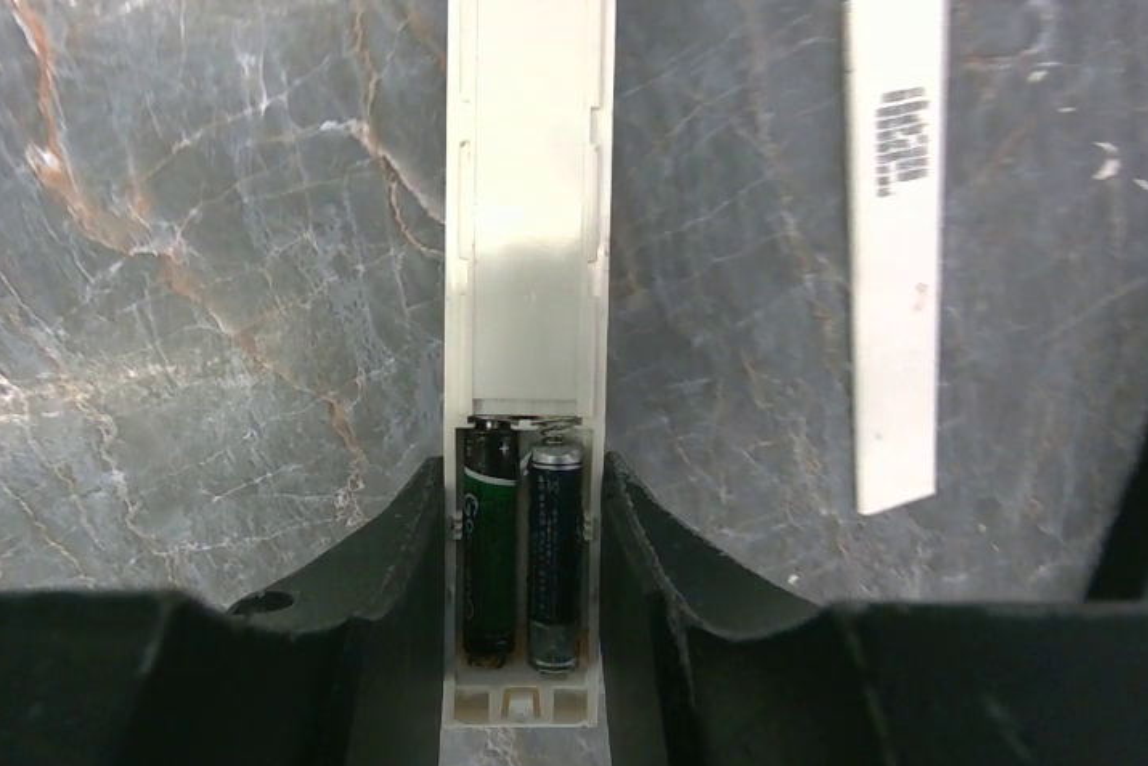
**Which sits in front relative to the camera, the thin white strip at (898, 31) or the battery at (557, 456)? Tell me briefly.**
The battery.

**Q: distance between the thin white strip at (898, 31) and the battery at (557, 456)? Tell me briefly.**
Roughly 149mm in a straight line.

**How far does the battery at (557, 456) extend at its longest? Answer in a sentence.**
I'd guess 42mm.

